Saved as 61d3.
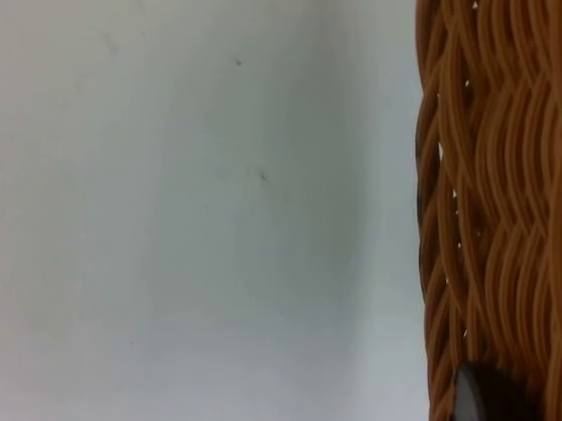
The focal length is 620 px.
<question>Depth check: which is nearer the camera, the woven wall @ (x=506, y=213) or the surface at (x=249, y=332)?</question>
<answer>The woven wall @ (x=506, y=213), it seems.</answer>
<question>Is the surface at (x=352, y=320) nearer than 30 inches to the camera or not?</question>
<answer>yes</answer>
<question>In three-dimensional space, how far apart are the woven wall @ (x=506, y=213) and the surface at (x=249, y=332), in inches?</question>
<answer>Around 9.1 inches.</answer>
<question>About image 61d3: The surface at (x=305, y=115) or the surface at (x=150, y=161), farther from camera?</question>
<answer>The surface at (x=305, y=115) lies farther out.</answer>
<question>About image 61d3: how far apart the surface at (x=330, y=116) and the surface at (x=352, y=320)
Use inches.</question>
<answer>Just about 4.6 inches.</answer>
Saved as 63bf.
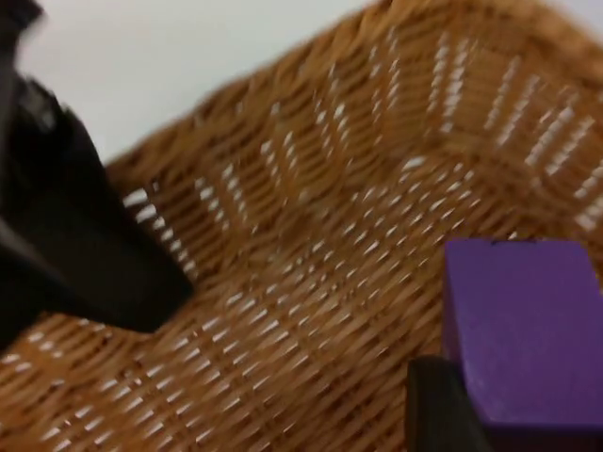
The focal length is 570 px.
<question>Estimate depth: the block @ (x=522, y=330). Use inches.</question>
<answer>Approximately 4.4 inches.</answer>
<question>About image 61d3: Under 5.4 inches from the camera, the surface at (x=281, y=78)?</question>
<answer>no</answer>
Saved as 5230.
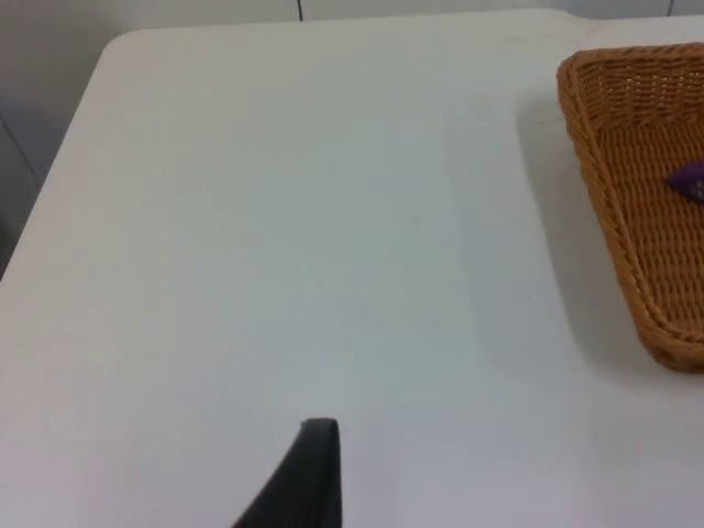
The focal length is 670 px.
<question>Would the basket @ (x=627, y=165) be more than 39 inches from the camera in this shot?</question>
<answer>no</answer>
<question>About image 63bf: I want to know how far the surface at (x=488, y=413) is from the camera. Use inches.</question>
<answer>Its depth is about 4.0 inches.</answer>
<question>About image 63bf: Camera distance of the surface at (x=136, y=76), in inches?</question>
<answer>Its depth is about 18.1 inches.</answer>
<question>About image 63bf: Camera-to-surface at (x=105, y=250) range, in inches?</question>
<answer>Around 6.8 inches.</answer>
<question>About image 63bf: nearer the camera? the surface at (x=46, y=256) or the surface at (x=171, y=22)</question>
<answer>I'd say the surface at (x=46, y=256).</answer>
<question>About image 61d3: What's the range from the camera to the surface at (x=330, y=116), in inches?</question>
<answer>That's 13.9 inches.</answer>
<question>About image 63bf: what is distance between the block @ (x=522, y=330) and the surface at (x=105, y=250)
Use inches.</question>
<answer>They're about 4.7 inches apart.</answer>
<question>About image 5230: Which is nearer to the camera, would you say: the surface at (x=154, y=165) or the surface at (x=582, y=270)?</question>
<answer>That's the surface at (x=582, y=270).</answer>
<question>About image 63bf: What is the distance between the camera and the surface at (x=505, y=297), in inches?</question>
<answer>The camera is 4.6 inches from the surface at (x=505, y=297).</answer>
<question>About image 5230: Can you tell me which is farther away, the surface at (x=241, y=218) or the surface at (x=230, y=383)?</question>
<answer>My answer is the surface at (x=241, y=218).</answer>
